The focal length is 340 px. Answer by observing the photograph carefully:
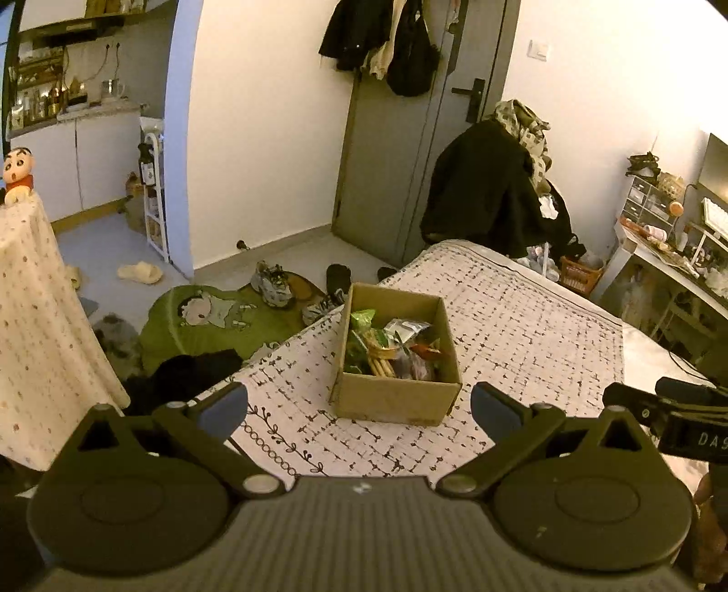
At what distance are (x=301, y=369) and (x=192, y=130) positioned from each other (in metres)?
1.060

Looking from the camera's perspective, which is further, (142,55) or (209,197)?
(142,55)

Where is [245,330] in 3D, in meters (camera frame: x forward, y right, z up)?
(1.193, -0.424, -0.093)

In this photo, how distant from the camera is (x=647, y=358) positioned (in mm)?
640

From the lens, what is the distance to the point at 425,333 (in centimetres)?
55.0

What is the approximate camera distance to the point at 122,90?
1.642 meters

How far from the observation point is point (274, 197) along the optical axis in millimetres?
1532

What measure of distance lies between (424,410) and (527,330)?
0.377 m

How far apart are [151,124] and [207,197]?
481mm

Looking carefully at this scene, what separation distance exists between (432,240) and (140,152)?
4.373ft

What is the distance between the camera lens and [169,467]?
5.8 centimetres

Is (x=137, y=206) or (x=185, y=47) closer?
(x=185, y=47)

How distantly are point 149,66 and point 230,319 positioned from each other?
2179mm

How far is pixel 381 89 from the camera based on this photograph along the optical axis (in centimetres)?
145.9

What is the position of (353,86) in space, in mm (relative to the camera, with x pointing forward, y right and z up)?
(1526, -42, 1149)

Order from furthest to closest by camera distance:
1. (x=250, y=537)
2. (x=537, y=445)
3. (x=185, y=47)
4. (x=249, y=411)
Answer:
(x=185, y=47) → (x=249, y=411) → (x=537, y=445) → (x=250, y=537)

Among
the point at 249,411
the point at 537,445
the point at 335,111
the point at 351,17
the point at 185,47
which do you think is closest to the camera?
the point at 537,445

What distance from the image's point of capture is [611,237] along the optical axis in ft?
3.519

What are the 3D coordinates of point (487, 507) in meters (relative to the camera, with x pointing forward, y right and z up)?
(0.052, 0.023, -0.038)

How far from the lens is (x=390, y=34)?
113.6cm

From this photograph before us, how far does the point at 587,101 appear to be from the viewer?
3.036 ft

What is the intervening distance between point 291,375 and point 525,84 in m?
1.387
